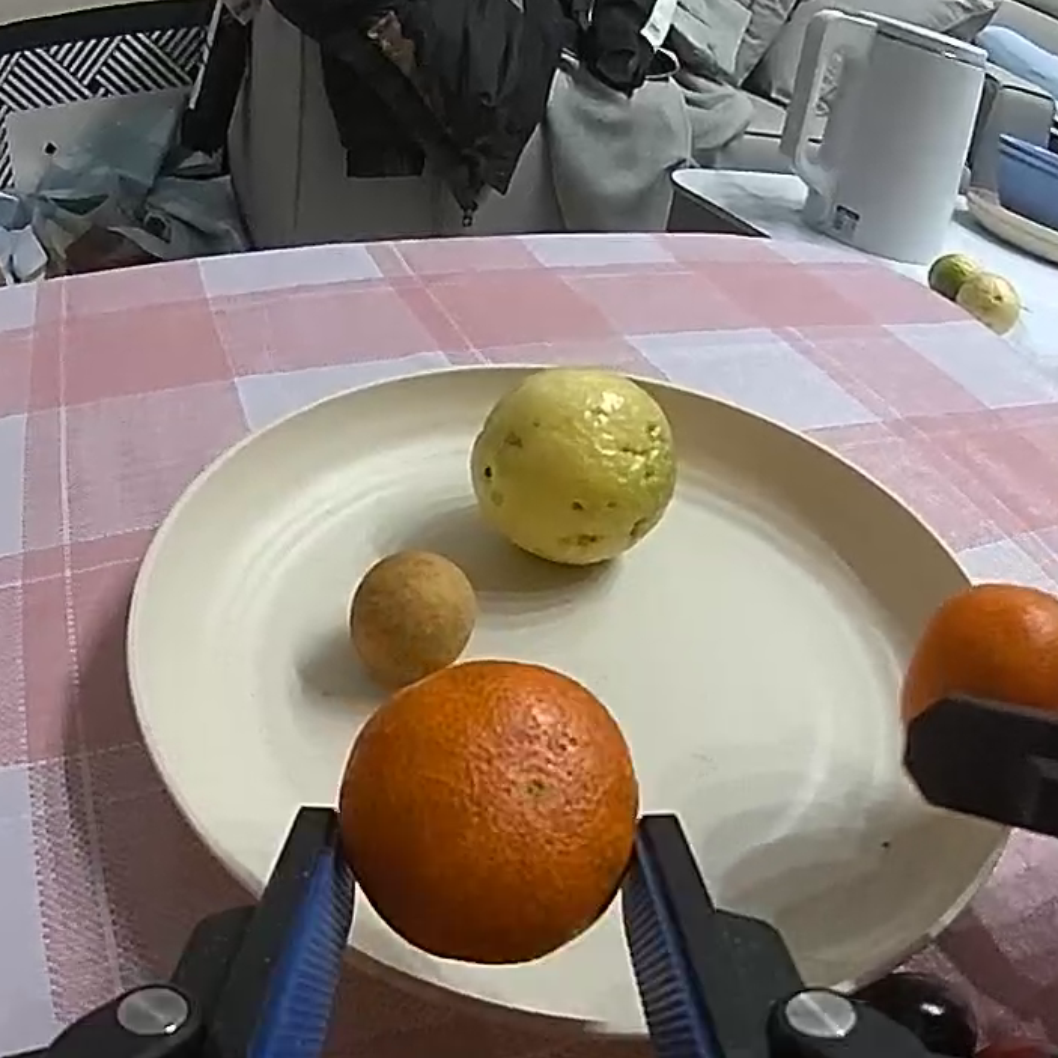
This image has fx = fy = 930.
(1) Toward the yellow fruit @ 416,607, how far does the green-yellow fruit @ 574,470 need to go in each camera direction: left/right, up/down, forward/back?
Solution: Left: 1.3 inches / down: 1.1 inches / back: 0.8 inches
(2) Does the green-yellow fruit @ 574,470 exceed the width that fits between gripper fingers opened to 0.8 inches?
Solution: Yes
(3) Getting the green-yellow fruit @ 574,470 to the white kettle means moving it which way on screen, right or left?
Solution: Right
(4) Would getting the white kettle to the yellow fruit @ 416,607 involve moving it closer to the camera or farther from the camera?
Solution: Closer
